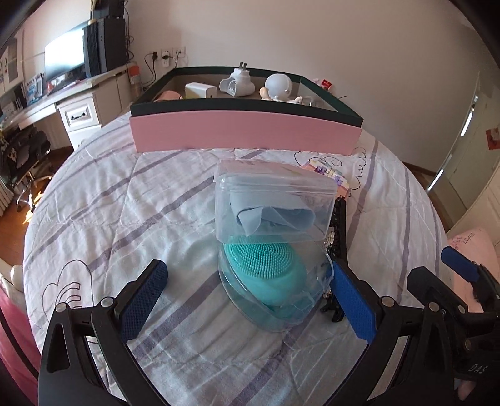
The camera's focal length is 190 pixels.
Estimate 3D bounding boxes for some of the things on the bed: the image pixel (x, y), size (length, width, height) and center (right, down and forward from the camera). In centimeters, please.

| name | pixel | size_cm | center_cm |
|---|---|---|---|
| clear plastic container | [259, 201] | [6.1, 3.3, 6.1] | [1.2, 0.9, 10.9] |

